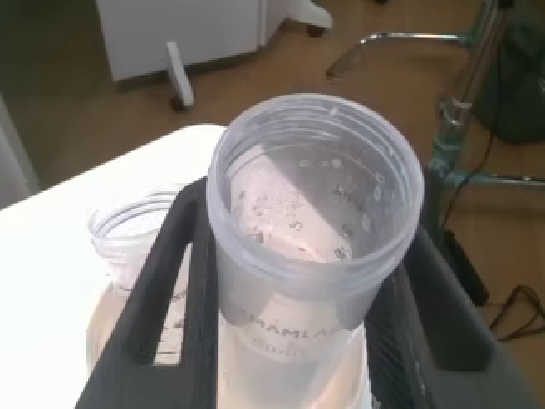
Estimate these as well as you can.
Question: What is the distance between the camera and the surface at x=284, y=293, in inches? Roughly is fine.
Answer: 4

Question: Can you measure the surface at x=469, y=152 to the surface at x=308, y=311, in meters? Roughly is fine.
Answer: 1.29

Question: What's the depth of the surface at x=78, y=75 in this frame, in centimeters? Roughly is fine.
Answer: 145

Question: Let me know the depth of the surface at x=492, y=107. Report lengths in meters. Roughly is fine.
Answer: 1.31

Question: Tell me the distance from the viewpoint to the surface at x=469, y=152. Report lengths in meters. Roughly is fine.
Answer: 1.30

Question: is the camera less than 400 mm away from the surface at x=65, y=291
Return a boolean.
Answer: True

